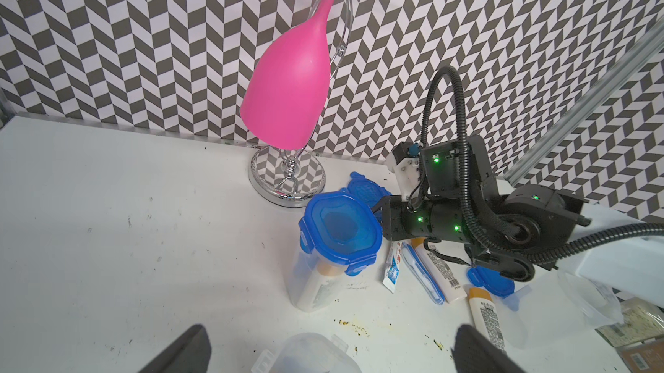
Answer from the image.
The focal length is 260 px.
Q1. The white bottle at pixel (484, 312) or the lid at pixel (339, 224): which one is farther away from the camera?
A1. white bottle

Q2. The lid at pixel (339, 224) width? [m] Number only.
A2. 0.082

Q3. Based on this photo, what's the distance between the white bottle at pixel (484, 312) and the toothpaste tube at pixel (395, 258)? [m] Number only.
A3. 0.150

